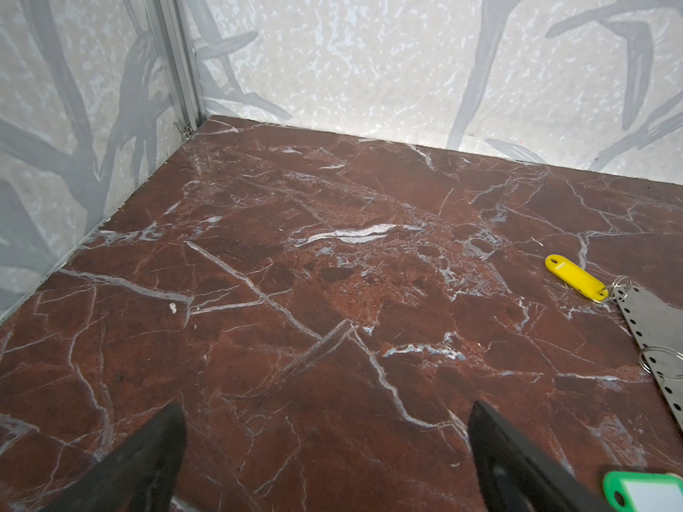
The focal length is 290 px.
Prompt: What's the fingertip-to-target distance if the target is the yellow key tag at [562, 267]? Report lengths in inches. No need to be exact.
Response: 11

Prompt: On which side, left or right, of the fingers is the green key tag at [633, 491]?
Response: right

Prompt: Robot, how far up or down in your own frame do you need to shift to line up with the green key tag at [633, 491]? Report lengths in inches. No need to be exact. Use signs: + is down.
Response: 3

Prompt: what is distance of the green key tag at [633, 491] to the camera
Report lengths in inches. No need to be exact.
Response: 6

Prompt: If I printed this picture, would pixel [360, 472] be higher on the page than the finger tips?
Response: no

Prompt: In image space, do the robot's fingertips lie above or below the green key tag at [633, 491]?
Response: above

